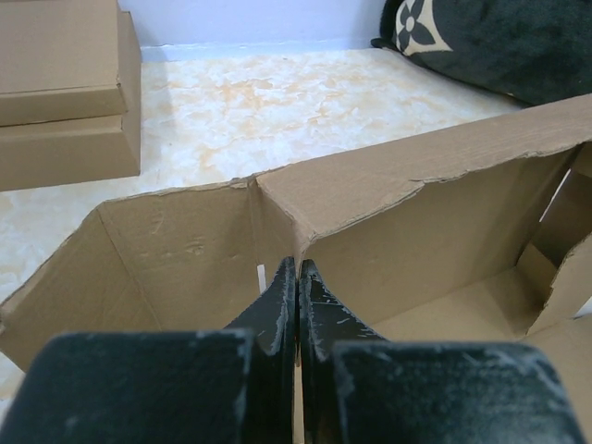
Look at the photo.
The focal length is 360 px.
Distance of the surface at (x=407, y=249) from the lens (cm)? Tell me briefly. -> The camera depth at the surface at (x=407, y=249) is 25.9 centimetres.
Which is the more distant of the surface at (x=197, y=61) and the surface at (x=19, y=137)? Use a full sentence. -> Depth comparison of the surface at (x=197, y=61) and the surface at (x=19, y=137): the farther is the surface at (x=197, y=61).
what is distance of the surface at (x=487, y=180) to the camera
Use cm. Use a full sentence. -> The surface at (x=487, y=180) has a depth from the camera of 25.0 centimetres.
